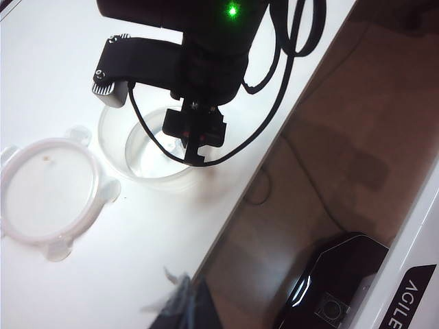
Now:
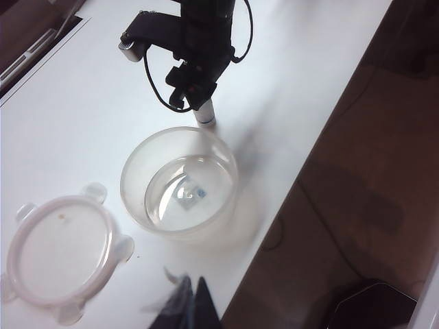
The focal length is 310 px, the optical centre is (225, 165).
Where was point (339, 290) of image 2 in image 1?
[321, 241]
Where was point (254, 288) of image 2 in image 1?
[241, 240]
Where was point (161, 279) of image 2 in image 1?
[148, 218]
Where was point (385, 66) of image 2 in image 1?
[380, 21]
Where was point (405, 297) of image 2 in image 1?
[383, 247]
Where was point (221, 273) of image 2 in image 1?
[206, 212]
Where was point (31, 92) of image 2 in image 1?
[9, 32]
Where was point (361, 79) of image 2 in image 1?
[355, 35]
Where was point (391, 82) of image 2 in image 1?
[385, 39]
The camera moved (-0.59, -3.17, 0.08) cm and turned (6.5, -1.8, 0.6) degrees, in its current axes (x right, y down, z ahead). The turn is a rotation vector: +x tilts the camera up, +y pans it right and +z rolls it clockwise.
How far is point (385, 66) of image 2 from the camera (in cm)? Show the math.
Match in image 1: (380, 21)
Lens distortion: small
With the camera's turn undone = (380, 21) rotated by (-6.5, 1.8, -0.6) degrees = (384, 58)
Shift in y = 58 - 66 = -8 px, too small to triangulate
Estimated depth ≈ 146.6 cm
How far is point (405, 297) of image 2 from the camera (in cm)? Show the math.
Match in image 1: (383, 247)
Lens distortion: small
With the camera's turn undone = (383, 247) rotated by (-6.5, 1.8, -0.6) degrees = (403, 286)
Shift in y = 286 - 297 = -11 px
Pixels from centre = 286 - 165 = 121 px
Depth = (focal length · move down - pixels from centre · move ahead) / shift = (310 · (-3.17) - 121 · 0.08) / (-11) = (-982.7 - 9.68) / (-11) = -992.38 / (-11) = 90.2 cm
